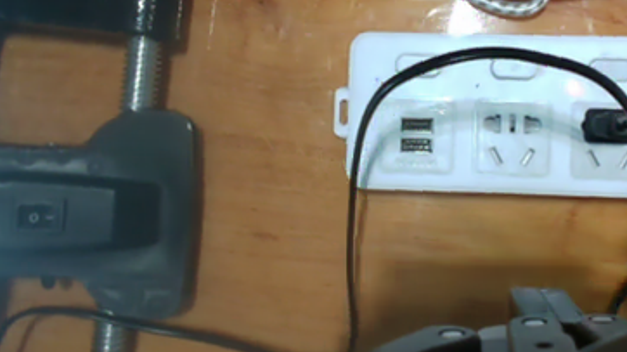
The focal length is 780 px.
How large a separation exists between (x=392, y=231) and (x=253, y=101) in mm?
92

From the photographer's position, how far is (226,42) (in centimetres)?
38.4

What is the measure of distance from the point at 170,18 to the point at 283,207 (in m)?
0.102

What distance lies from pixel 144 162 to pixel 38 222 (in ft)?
0.160

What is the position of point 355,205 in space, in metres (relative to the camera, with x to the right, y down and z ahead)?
(0.020, 0.014, 0.377)

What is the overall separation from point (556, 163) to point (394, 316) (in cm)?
10.7

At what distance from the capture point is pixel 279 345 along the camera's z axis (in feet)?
1.265

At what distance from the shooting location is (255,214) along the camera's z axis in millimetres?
385

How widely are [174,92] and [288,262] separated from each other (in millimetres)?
99

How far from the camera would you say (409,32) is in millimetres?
369

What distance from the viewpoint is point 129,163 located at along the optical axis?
35.8 cm

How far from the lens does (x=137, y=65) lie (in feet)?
1.190

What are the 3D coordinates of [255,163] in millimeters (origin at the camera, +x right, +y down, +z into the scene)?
(-28, -6, 384)

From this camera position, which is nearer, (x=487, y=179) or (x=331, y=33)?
(x=487, y=179)

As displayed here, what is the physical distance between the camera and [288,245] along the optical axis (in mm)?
383

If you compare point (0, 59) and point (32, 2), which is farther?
point (0, 59)

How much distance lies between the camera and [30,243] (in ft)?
1.146

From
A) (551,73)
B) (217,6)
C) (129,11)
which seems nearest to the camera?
(551,73)

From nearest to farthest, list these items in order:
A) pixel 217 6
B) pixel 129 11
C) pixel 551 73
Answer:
pixel 551 73
pixel 129 11
pixel 217 6

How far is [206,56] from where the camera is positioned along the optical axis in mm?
386

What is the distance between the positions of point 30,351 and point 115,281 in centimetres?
7.5

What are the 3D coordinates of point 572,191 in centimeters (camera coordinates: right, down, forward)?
(11.4, 0.7, 33.5)

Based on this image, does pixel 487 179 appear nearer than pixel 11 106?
Yes
